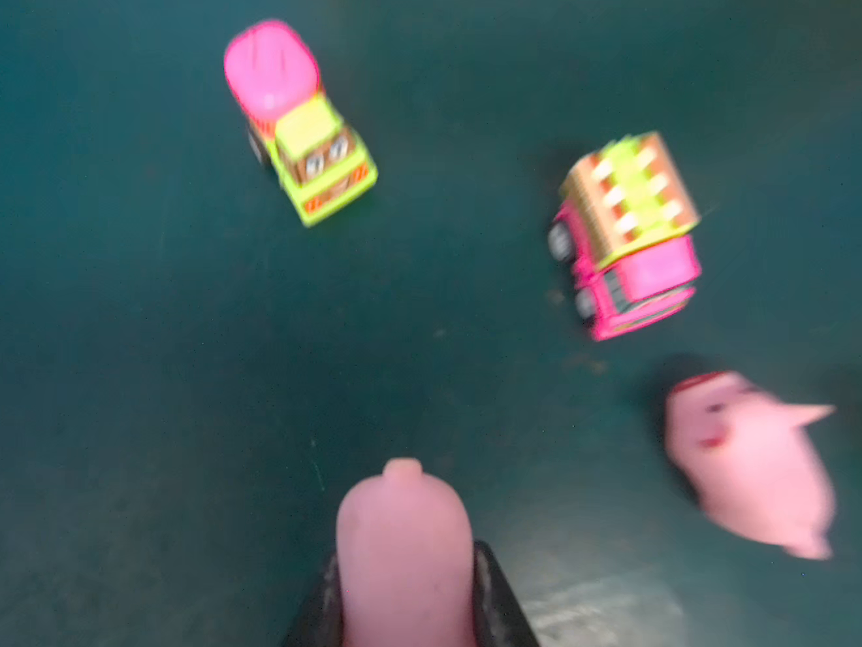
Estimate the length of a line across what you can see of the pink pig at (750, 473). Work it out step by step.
True size ≈ 3.8 cm
Endpoints: (730, 531), (776, 399)
Apparent size = √((776 - 730)² + (531 - 399)²) = 140 px
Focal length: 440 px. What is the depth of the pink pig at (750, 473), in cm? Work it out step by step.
Distance from the camera = focal length · true size / apparent size = 440 · 3.8 / 140 = 11.9 cm
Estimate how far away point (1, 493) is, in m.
0.139
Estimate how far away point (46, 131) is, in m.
0.162
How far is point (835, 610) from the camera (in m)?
0.136
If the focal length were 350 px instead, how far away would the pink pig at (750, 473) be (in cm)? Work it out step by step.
Distance from the camera = focal length · true size / apparent size = 350 · 3.8 / 140 = 9.5 cm
